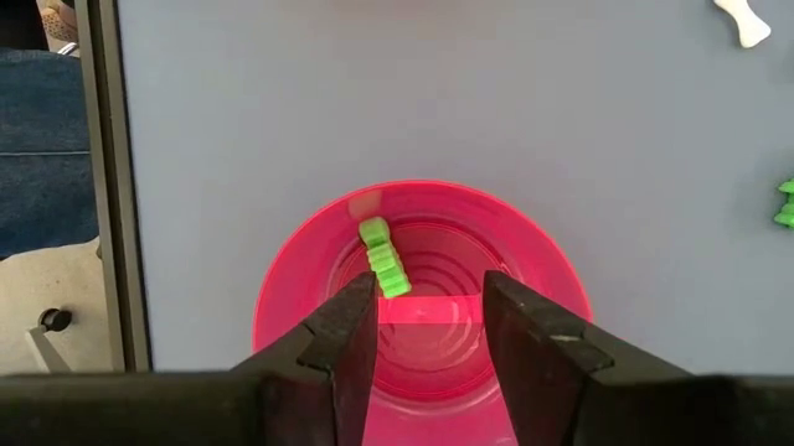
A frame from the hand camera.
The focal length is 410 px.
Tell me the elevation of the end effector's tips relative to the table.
2.8 inches

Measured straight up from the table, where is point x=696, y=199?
0.0 inches

